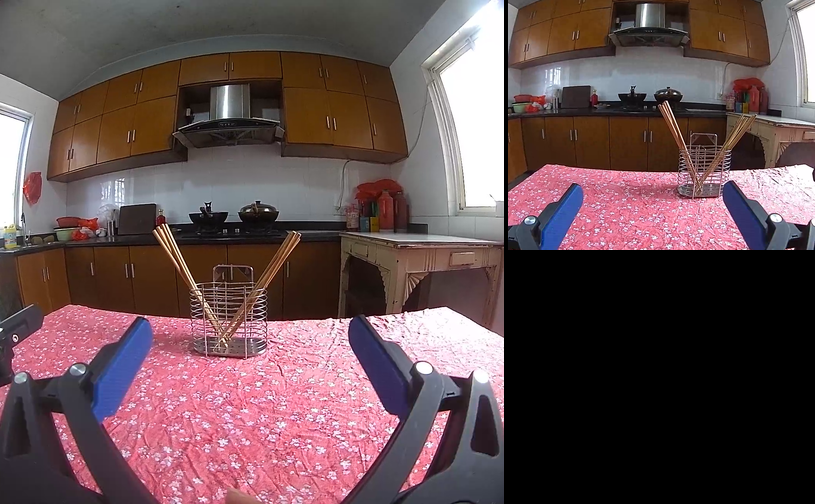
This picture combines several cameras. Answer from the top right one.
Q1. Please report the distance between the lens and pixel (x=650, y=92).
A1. 209.4 centimeters

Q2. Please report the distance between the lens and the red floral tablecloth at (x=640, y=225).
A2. 29.5 centimeters

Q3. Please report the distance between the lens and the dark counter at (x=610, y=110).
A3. 166.8 centimeters

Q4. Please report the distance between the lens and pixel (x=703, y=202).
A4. 38.6 centimeters

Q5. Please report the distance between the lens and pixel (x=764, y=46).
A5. 173.3 centimeters

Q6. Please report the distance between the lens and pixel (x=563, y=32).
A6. 155.4 centimeters

